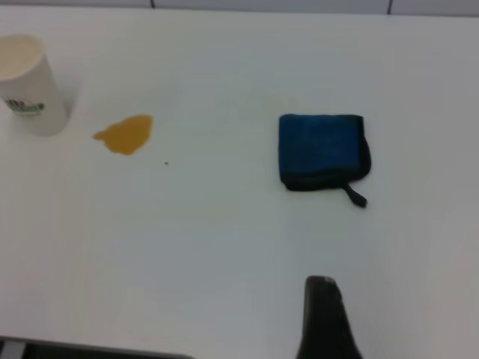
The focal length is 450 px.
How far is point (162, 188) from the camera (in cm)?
58.7
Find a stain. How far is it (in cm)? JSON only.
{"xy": [125, 136], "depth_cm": 63.9}
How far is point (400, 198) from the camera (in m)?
0.556
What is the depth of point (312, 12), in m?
0.766
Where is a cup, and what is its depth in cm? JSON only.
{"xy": [28, 91], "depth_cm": 57.4}
